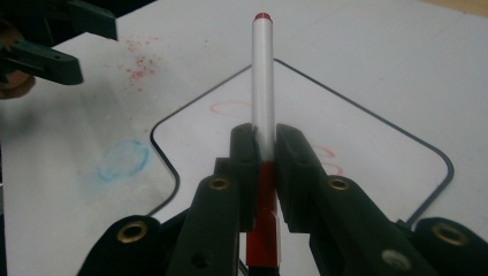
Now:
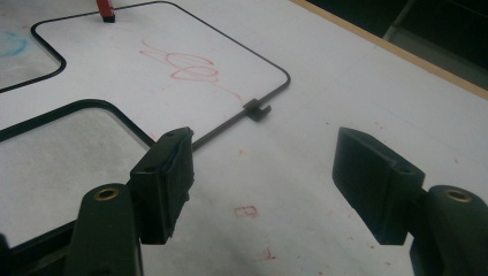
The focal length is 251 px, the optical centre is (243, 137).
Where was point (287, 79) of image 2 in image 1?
[447, 170]
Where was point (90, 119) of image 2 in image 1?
hidden
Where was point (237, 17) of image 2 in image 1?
[355, 58]
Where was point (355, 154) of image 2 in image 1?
on the gripper
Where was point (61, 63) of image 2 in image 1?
[176, 179]
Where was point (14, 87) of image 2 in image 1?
hidden
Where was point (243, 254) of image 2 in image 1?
out of view
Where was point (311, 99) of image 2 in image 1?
out of view
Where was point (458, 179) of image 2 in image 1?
out of view
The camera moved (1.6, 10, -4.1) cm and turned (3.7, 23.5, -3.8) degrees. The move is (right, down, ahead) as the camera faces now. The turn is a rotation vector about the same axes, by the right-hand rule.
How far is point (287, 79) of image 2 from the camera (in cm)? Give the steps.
In image 1: (447, 170)
Lens distortion: small
Corrected for the turn = (447, 170) rotated by (-3.7, -23.5, 3.8) degrees = (312, 187)
Parallax in y = 187 − 79 = 108 px
Pixels from centre = 187 − 137 = 50 px
Depth = (focal length × move down − pixels from centre × move ahead) / parallax = (251 × 10 − 50 × (-4.1)) / 108 = (2510 − (-205)) / 108 = 2715 / 108 = 25.1 cm
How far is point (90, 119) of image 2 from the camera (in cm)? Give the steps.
In image 1: hidden, so can't triangulate
Depth ≈ 17.3 cm
